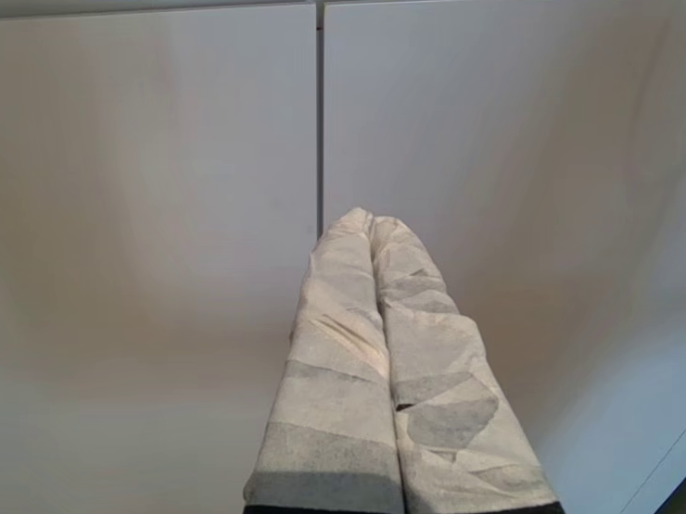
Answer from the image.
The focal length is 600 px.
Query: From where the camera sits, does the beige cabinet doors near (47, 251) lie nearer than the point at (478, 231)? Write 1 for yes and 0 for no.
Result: 1
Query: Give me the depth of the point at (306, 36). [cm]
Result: about 34.6 centimeters
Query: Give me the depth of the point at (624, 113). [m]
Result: about 0.425 meters
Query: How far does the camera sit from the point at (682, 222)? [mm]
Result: about 512 millimeters
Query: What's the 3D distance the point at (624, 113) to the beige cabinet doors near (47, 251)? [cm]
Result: about 40.6 centimeters
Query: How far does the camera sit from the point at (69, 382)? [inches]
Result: about 20.0 inches
